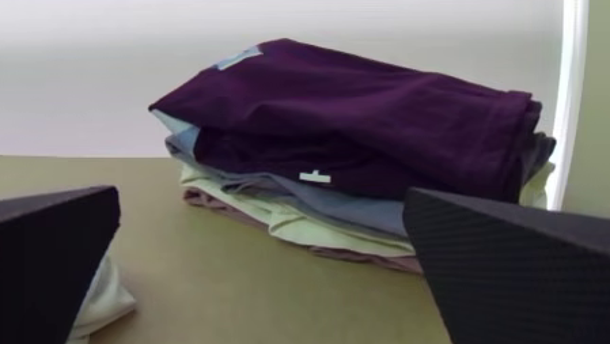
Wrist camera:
Which has the larger depth value, the spot at (228, 95) or the spot at (601, 165)? -> spot at (601, 165)
Distance, the spot at (332, 181) to the spot at (180, 268), in metres? Leave out the unit. -> 0.13
Which one is more in the foreground, the spot at (512, 162) or the spot at (180, 268)? -> spot at (512, 162)
Find the distance between the spot at (491, 124) and the camera. Use metres. Leave out the unit. -> 0.30
Estimate the distance between the camera and the spot at (332, 181). Use metres. Leave out the unit. -> 0.33
Please compute the straight-line distance between the spot at (601, 165) and the spot at (228, 95). Use metres. Leave out the unit. -> 0.67
What's the range from the camera to the spot at (91, 220), in metres? Leave out the unit. -> 0.09
Please determine how far apart the spot at (512, 162) and the spot at (91, 220) are. Use metres. Leave out the unit. -> 0.26
